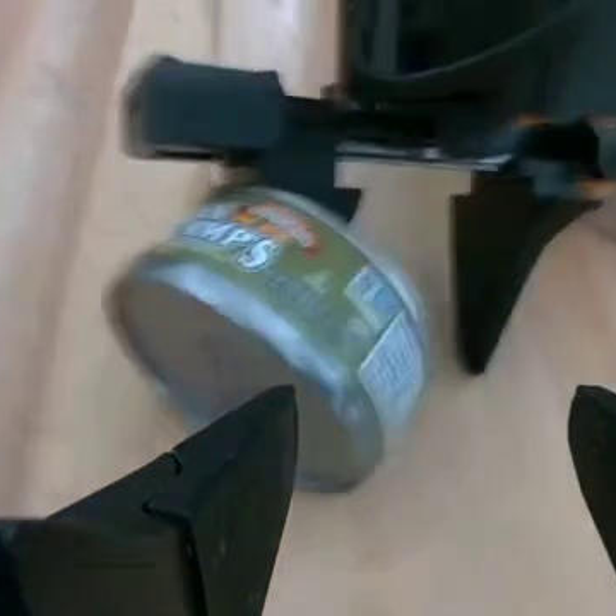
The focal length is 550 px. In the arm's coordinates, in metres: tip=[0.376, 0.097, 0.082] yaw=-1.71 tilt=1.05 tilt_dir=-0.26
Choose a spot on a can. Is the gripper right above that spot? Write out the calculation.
Can: pixel (271, 343)
Spot straight below the gripper: (359, 532)
Error right in the picture ≈ -0.033 m
Error up in the picture ≈ 0.015 m
Picture right, in the arm's axes = (cos(yaw), sin(yaw)) = (cos(-1.71), sin(-1.71)) = (-0.139, -0.990)
Picture up, in the arm's axes = (-sin(yaw), cos(yaw)) = (0.990, -0.139)
Move = error right × picture right + error up × picture up = -0.033 × (-0.139, -0.990) + 0.015 × (0.990, -0.139) = (0.019, 0.031) m
New position = tip + move = (0.376, 0.097) + (0.019, 0.031) = (0.395, 0.128) m
Length of the move = √(0.019² + 0.031²) = 0.036 m
Lined up (within 0.02 m)? 0.036 ≥ 0.02, so no
